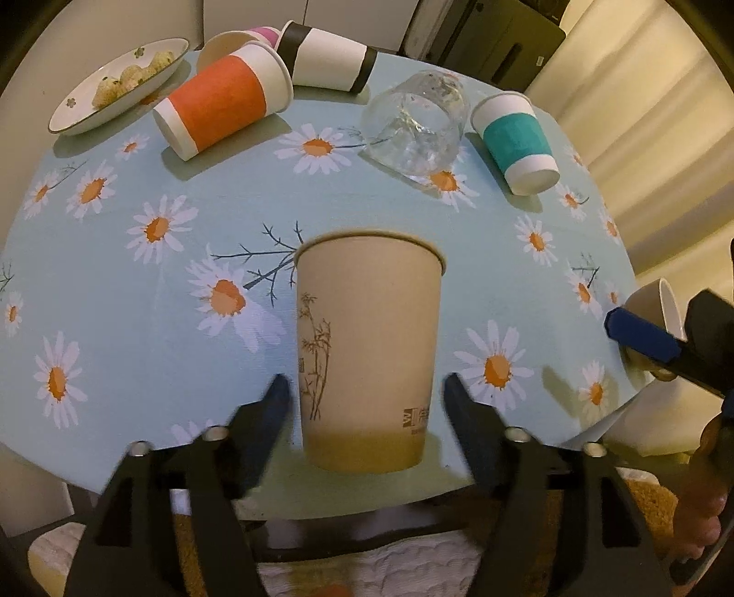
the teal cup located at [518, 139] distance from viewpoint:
19.4 cm
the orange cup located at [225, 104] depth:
13.5 cm
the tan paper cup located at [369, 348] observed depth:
9.2 cm
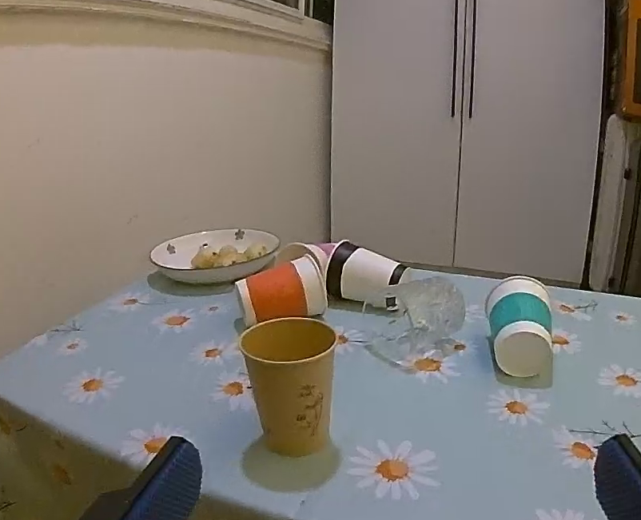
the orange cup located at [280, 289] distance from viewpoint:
53.8 cm
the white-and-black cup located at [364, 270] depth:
58.2 cm
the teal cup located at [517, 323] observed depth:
42.1 cm
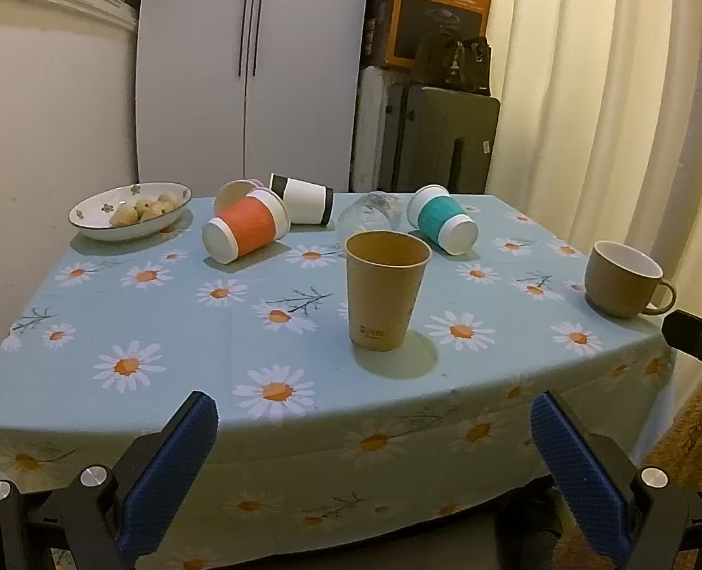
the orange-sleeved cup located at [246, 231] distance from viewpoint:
43.6 cm
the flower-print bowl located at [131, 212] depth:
49.7 cm
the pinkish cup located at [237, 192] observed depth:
49.9 cm
